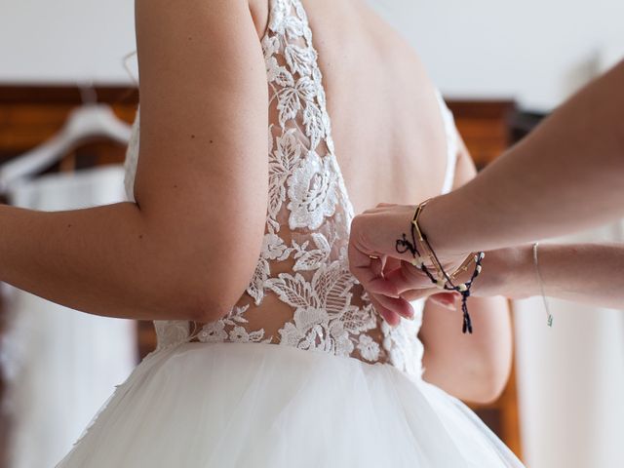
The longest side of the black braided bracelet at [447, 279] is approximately 11.0 centimetres.
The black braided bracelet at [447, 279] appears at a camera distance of 116.8 centimetres.
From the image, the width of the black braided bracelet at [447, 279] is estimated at 5.4 centimetres.
